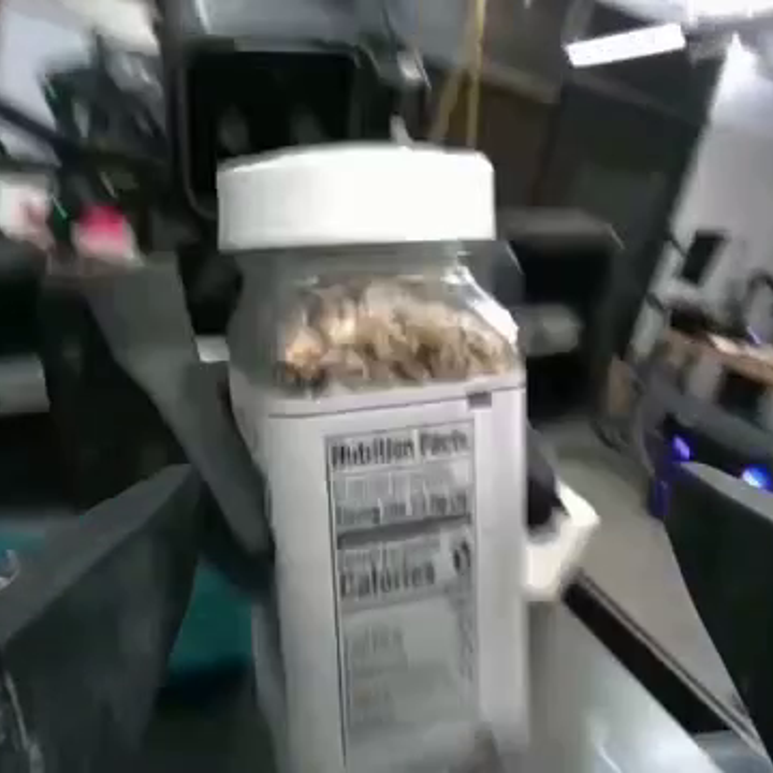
1. Distance from the jaw tips to the white lid along the approach axis? Report lengths in inches. Number only.
0.2
2. How far must the arm move sideways so the gripper is aligned with the white lid? Report lengths in inches.
0.7 left
3. In the hand cam, gripper up or down to aim squarely at the white lid?
up
